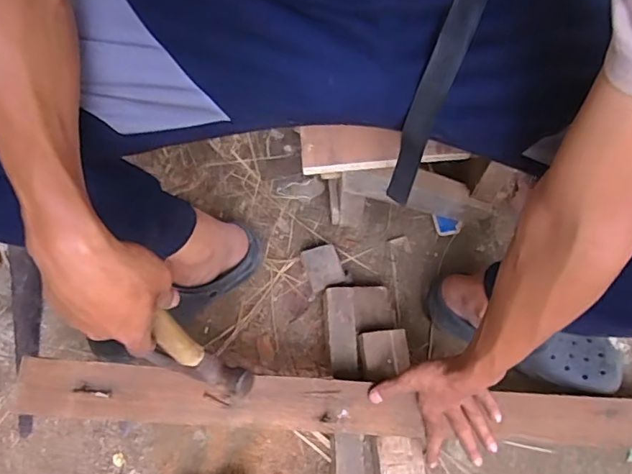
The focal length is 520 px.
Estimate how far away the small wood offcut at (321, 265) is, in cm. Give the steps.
Endpoints: (306, 249), (322, 291)
Actual span ≈ 6.7 cm
Span in pixels = √((322 − 306)² + (291 − 249)²) = 45 px
Distance = focal length × actual span / span in pixels = 520 × 6.7 / 45 = 77.4 cm
